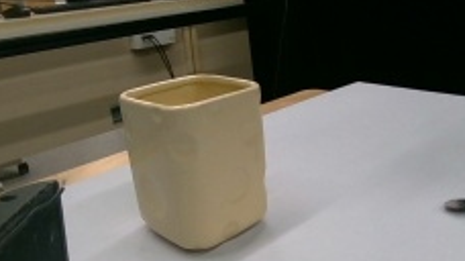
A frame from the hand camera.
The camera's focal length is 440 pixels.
Prompt: Please tell me how long the cup is. Measure in cm. Use a full sentence.
Response: In real life, the cup is about 14 centimetres long.

Prompt: How wide must the gripper open to fit around the cup (cm)? Use a full sentence.
Response: The span of the cup from edge to edge is 10 centimetres.

